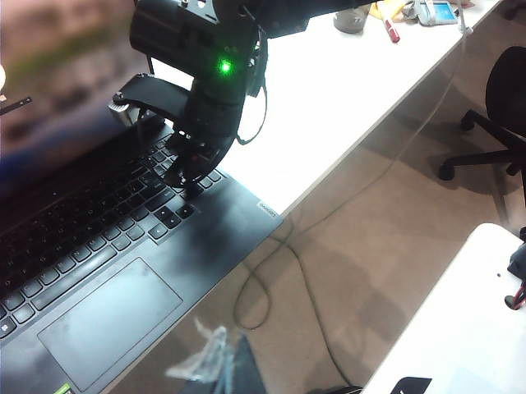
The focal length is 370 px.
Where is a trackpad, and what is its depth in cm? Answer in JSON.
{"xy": [97, 332], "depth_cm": 37.2}
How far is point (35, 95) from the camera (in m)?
0.388
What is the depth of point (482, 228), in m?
0.538
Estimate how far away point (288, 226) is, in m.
1.378
